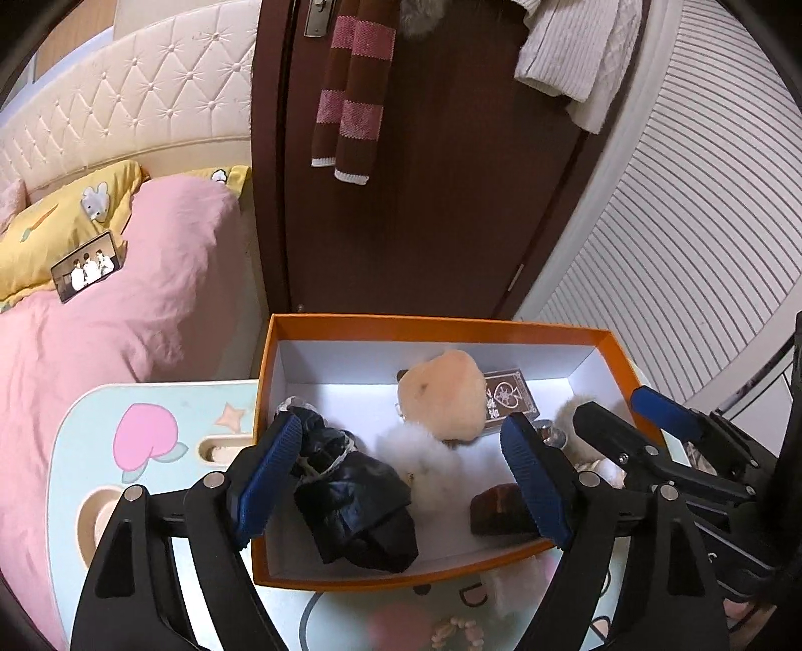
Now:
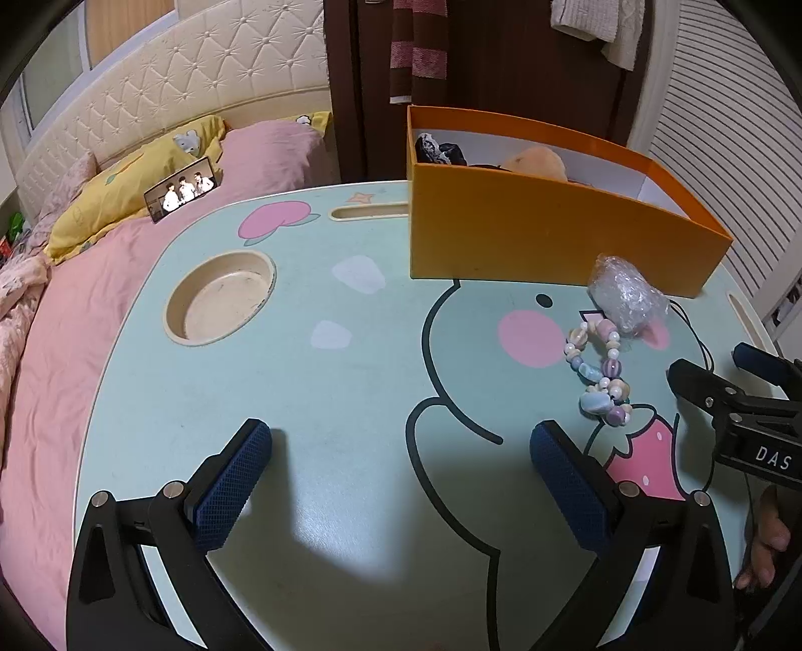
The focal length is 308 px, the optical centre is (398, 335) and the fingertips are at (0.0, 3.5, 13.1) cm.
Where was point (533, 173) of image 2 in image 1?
[434, 427]
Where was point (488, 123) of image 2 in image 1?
[383, 328]
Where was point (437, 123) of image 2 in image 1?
[312, 334]
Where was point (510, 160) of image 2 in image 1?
[413, 387]
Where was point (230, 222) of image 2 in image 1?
[106, 421]
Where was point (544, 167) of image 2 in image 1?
[453, 404]
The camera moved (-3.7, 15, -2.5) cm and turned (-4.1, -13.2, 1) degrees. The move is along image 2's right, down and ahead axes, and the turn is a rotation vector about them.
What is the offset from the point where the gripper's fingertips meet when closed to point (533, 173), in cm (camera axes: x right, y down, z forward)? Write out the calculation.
Match in image 1: (434, 427)
Lens distortion: too large to triangulate
Depth ≈ 18.7 cm
Right of the camera ≈ 9.8 cm
Down from the camera ≈ -11.9 cm
From the fingertips = (right, down, depth) - fingertips = (9.8, -11.9, 18.7) - (0.0, 3.5, 13.1) = (9.8, -15.4, 5.6) cm
Between the fingers? no
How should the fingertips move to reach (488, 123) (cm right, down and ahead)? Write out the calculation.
Match in image 1: (383, 328)
Lens distortion: too large to triangulate
Depth ≈ 19.0 cm
Right of the camera ≈ 7.0 cm
Down from the camera ≈ -16.4 cm
From the fingertips = (right, down, depth) - fingertips = (7.0, -16.4, 19.0) - (0.0, 3.5, 13.1) = (7.0, -19.9, 5.9) cm
Between the fingers? no
